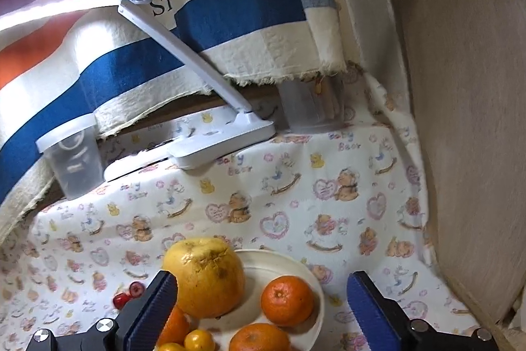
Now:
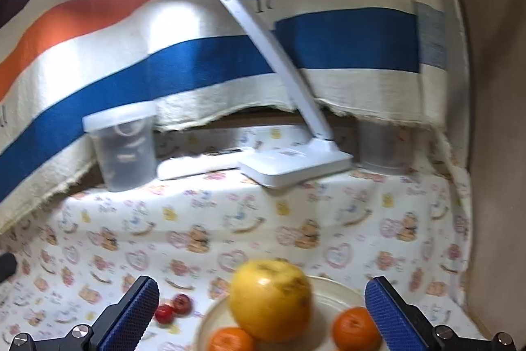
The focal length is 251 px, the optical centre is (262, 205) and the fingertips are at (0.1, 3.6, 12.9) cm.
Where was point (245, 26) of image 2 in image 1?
[143, 28]
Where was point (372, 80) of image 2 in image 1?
[258, 41]
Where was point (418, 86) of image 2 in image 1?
[309, 33]
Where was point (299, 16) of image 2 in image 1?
[187, 3]
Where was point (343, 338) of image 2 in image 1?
[269, 310]
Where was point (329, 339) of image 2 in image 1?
[262, 312]
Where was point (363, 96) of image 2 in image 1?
[255, 60]
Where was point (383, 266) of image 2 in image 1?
[325, 231]
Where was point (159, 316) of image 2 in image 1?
[116, 303]
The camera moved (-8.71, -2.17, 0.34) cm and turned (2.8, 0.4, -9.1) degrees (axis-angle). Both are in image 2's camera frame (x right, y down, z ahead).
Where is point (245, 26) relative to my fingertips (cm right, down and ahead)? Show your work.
Same point in image 1: (143, 28)
Lens distortion: too large to triangulate
Depth ~ 21.8 cm
Right of the camera ~ -1.8 cm
Down from the camera ~ -19.1 cm
Offset = (right, down, depth) - fingertips = (-1.8, -19.1, 21.8) - (0.1, 3.6, 12.9) = (-1.9, -22.7, 8.9) cm
Would closing now pinch that exact spot? no
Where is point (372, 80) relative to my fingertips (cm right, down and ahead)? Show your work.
Same point in image 1: (258, 41)
Lens distortion: too large to triangulate
Depth ~ 20.3 cm
Right of the camera ~ 10.5 cm
Down from the camera ~ -12.0 cm
Offset = (right, down, depth) - fingertips = (10.5, -12.0, 20.3) - (0.1, 3.6, 12.9) = (10.4, -15.6, 7.4) cm
Would closing now pinch that exact spot? no
